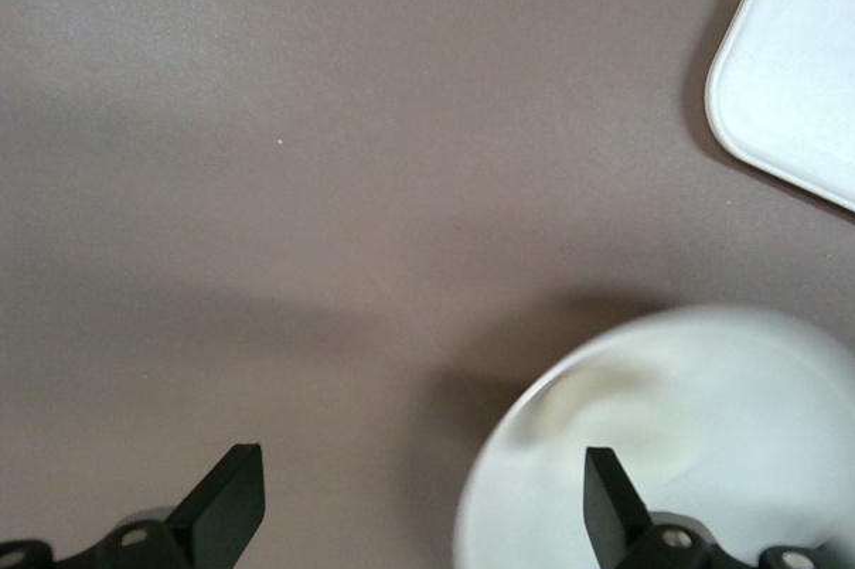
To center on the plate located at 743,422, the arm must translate right.
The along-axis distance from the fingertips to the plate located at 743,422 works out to 0.089m.
